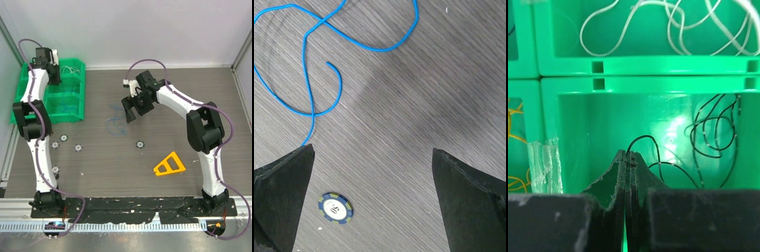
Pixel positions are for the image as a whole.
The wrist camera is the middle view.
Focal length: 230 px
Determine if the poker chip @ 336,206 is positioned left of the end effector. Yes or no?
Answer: yes
